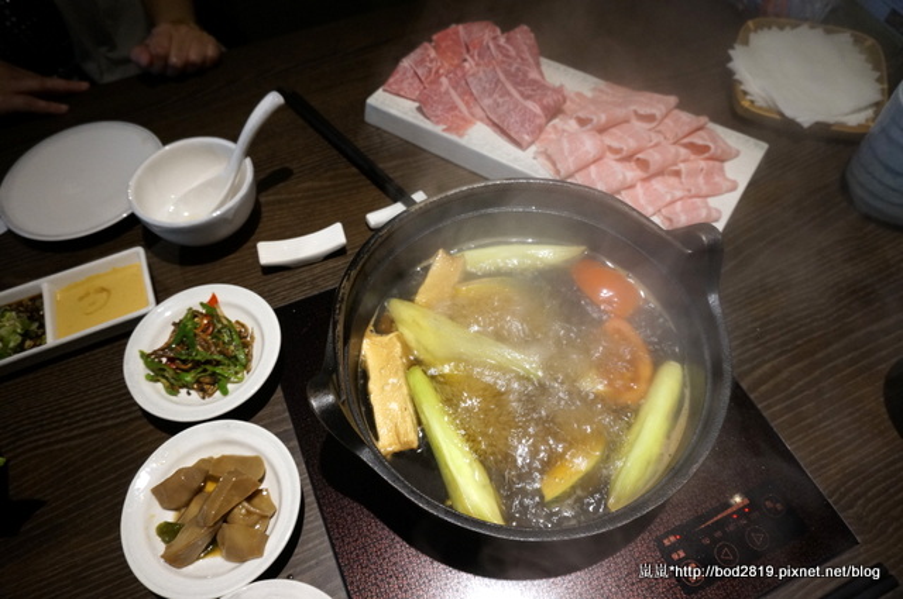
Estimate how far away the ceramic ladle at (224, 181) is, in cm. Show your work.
Endpoints: (284, 98), (177, 220)
Actual size ~ 14.8 cm
Size in pixels = sqrt((284 - 177)**2 + (220 - 98)**2) = 162 px
Focal length ~ 600 px
Depth = focal length * actual size / size in pixels = 600 * 14.8 / 162 = 54.8 cm
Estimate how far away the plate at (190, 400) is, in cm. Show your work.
Endpoints: (124, 353), (280, 353)
Actual size ~ 12.4 cm
Size in pixels = 280 - 124 = 156 px
Depth = focal length * actual size / size in pixels = 600 * 12.4 / 156 = 47.7 cm
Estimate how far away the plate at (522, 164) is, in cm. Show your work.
Endpoints: (380, 88), (755, 172)
Actual size ~ 38.2 cm
Size in pixels = sqrt((755 - 380)**2 + (172 - 88)**2) = 384 px
Depth = focal length * actual size / size in pixels = 600 * 38.2 / 384 = 59.7 cm
